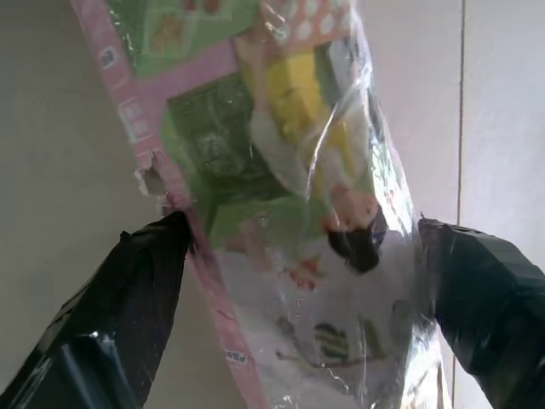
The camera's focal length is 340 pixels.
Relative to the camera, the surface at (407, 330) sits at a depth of 7.7 centimeters.
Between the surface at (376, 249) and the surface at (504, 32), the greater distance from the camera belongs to the surface at (504, 32).
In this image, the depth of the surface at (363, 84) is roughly 6.6 centimeters.
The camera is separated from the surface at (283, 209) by 7.2 centimeters.
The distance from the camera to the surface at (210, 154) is 7.4 centimeters.
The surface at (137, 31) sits 6.9 centimeters from the camera.
